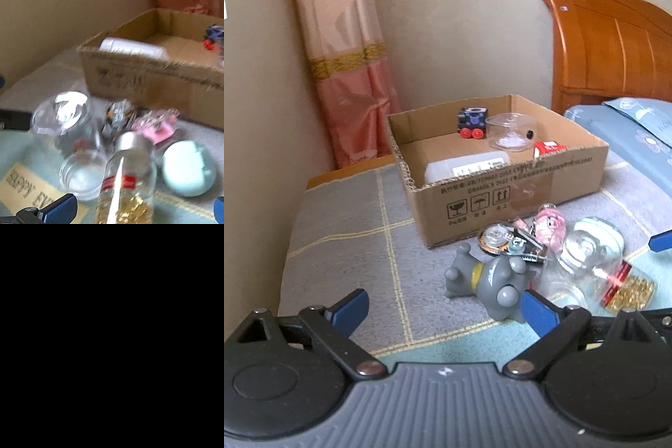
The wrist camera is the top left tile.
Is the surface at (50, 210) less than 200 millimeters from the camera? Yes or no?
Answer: yes
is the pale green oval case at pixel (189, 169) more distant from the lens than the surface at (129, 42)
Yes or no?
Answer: no
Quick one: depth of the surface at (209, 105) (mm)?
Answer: roughly 212 millimeters
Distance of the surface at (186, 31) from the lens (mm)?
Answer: roughly 403 millimeters
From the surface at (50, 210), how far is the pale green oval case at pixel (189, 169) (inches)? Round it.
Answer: roughly 5 inches
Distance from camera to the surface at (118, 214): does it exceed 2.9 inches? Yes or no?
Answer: yes
